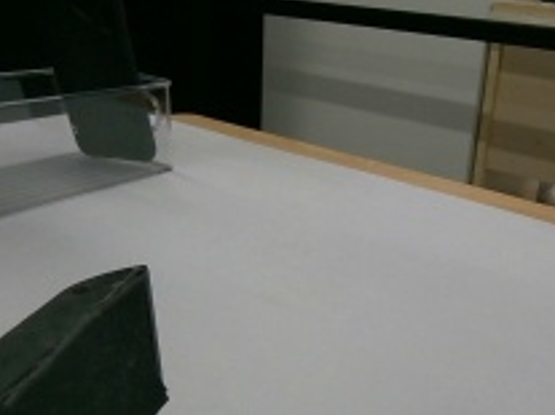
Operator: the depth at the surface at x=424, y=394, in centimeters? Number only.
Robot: 23.8
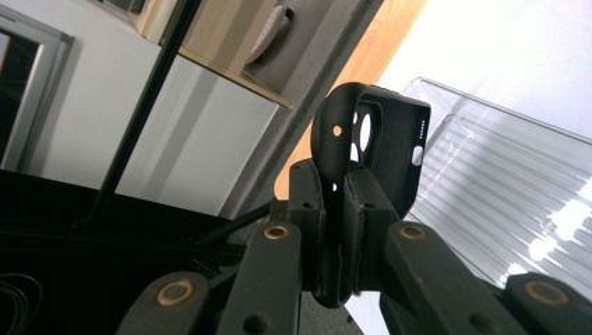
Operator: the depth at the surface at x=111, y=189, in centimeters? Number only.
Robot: 101.6
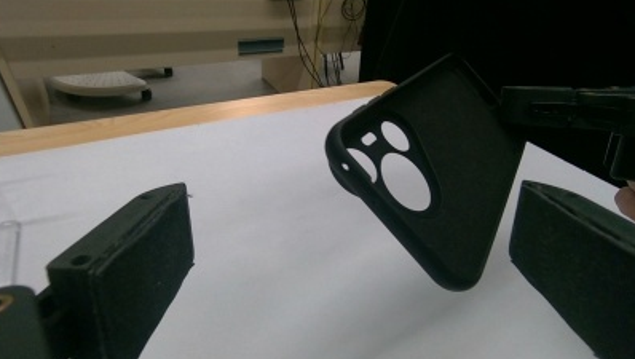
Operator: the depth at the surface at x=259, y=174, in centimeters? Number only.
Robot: 36.0
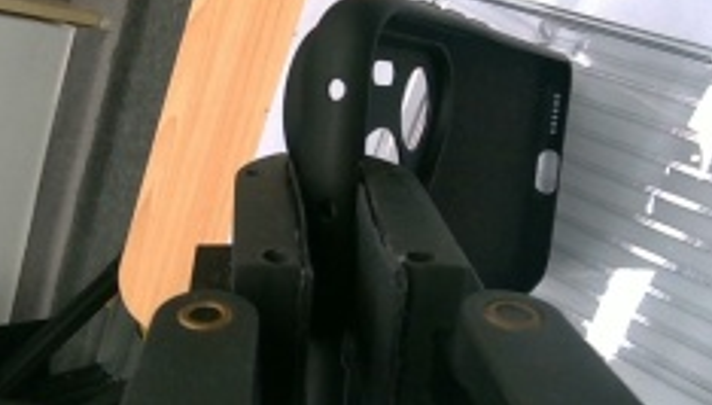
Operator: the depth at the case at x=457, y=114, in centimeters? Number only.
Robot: 16.4
